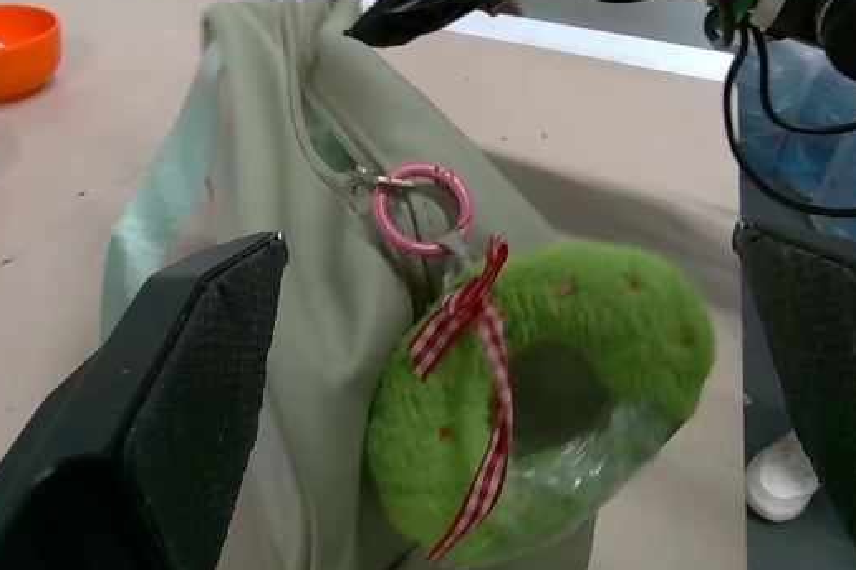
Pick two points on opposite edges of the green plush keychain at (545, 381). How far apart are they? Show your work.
Actual size ≈ 8.3 cm
Edge pixels: (394, 521), (671, 267)
Size in the image = √((671 − 394)² + (521 − 267)²) = 376 px
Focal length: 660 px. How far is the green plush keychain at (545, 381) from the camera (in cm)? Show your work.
Distance = focal length × actual size / size in the image = 660 × 8.3 / 376 = 14.6 cm
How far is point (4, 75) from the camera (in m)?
0.476
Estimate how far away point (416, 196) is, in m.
0.159
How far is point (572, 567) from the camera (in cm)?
21.3
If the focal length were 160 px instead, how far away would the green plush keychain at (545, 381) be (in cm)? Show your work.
Distance = focal length × actual size / size in the image = 160 × 8.3 / 376 = 3.5 cm
